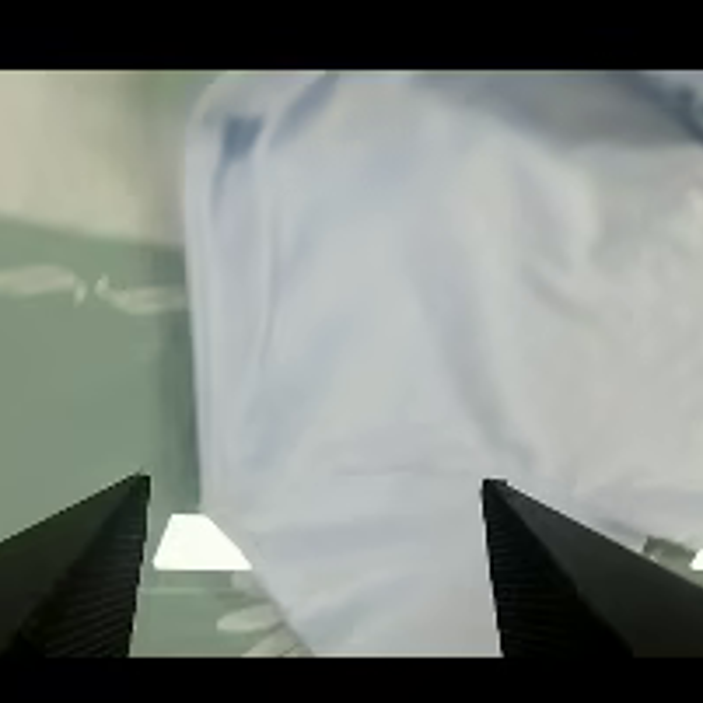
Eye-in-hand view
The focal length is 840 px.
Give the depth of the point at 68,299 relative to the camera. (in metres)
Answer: ~0.244 m
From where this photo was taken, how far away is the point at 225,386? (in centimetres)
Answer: ~28.1 cm
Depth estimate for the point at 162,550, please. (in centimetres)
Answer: ~29.2 cm
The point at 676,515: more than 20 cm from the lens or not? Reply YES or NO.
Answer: YES
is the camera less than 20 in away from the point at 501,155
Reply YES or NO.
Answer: YES
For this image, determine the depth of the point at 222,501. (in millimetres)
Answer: ~297 mm
